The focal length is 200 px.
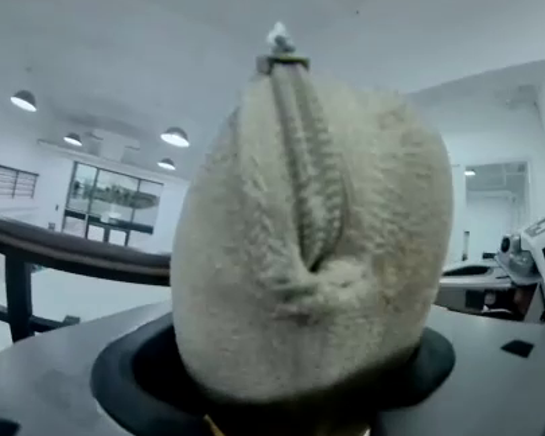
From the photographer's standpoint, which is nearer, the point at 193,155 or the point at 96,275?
the point at 96,275

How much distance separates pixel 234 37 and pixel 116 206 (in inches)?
226.18

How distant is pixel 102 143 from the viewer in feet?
14.147

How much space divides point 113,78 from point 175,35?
1795mm

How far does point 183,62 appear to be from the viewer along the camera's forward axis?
2558mm

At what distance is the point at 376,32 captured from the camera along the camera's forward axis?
4.384 ft

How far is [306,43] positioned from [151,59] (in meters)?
2.486

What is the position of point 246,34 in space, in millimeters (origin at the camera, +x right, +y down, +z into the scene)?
(-347, -2426, 2069)

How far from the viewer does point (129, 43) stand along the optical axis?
6.805ft

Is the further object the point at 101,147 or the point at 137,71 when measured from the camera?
the point at 101,147

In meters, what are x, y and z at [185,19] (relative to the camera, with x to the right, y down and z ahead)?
(-1.162, -2.554, 1.810)

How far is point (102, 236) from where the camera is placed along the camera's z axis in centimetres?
520.2

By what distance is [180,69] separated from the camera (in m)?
2.701

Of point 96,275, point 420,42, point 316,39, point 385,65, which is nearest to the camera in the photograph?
point 96,275

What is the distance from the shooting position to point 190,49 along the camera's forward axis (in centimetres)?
230.8

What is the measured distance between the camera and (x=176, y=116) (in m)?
3.981

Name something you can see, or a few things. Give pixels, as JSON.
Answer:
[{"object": "zipper", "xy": [314, 175]}]

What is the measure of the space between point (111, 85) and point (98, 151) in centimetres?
230.2
